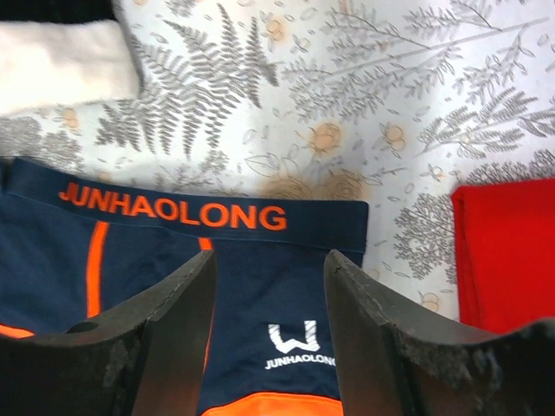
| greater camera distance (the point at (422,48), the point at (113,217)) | the point at (113,217) |
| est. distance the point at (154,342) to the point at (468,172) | 0.228 metres |
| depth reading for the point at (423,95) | 0.241 metres |
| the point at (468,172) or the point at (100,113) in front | the point at (468,172) |
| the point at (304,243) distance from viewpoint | 0.248 metres |
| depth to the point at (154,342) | 0.072 metres |
